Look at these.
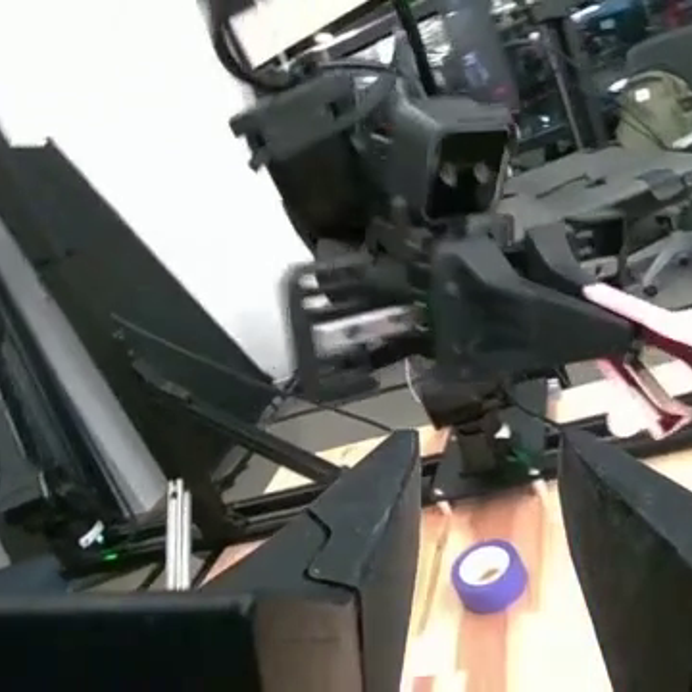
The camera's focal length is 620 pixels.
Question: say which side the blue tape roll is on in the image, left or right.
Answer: right

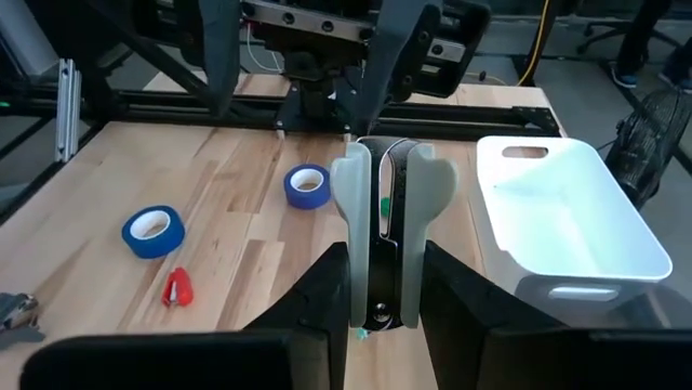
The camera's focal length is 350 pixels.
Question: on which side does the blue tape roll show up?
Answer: left

